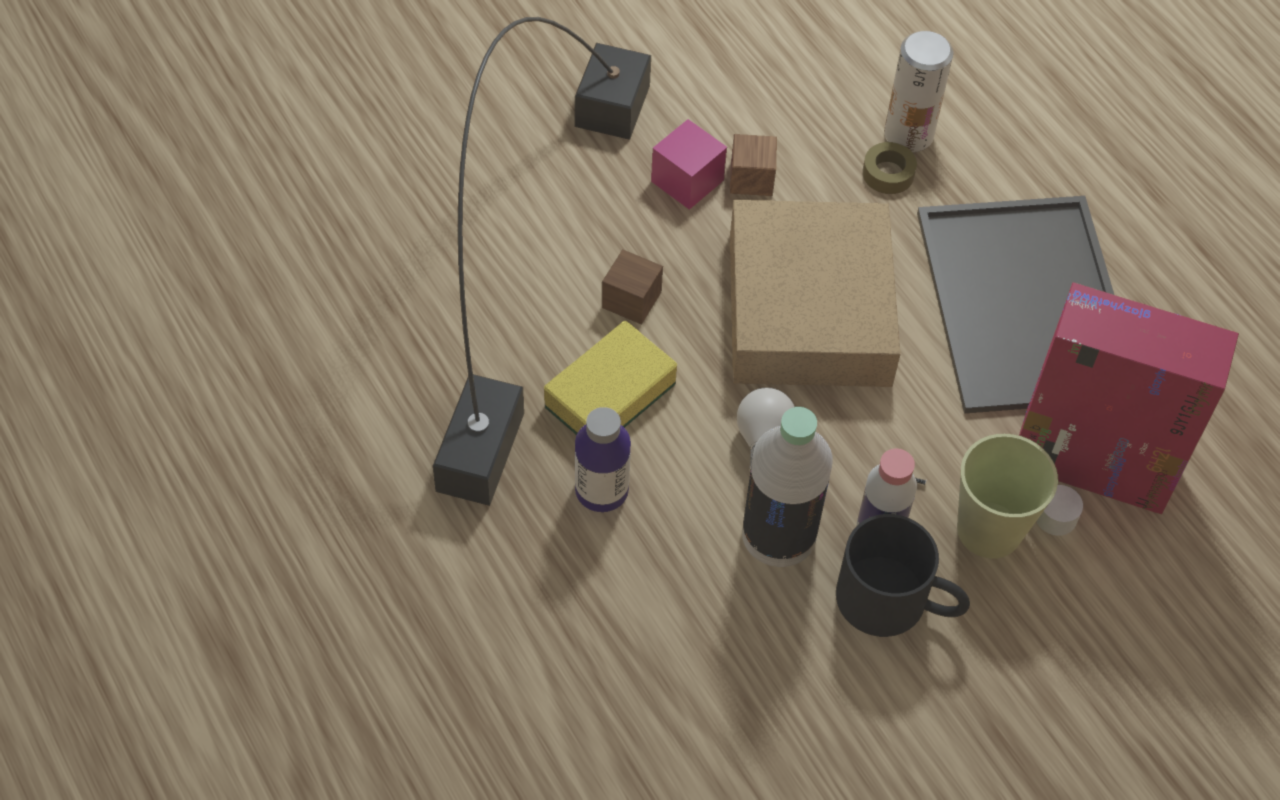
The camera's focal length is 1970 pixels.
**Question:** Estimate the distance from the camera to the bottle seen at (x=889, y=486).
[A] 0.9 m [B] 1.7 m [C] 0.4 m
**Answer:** B

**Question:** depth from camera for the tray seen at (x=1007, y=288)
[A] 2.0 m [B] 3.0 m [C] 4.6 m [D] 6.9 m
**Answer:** A

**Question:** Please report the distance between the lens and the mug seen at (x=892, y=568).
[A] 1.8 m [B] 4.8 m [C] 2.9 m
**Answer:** A

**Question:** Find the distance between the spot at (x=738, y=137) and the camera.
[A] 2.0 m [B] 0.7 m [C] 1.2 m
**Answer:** A

